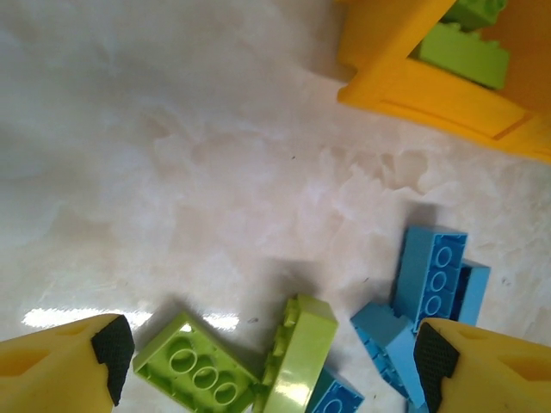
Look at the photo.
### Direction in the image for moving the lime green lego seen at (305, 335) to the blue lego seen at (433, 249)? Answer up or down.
Up

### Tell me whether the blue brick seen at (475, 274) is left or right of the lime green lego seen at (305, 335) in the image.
Right

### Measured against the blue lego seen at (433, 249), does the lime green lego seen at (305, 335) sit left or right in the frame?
Left

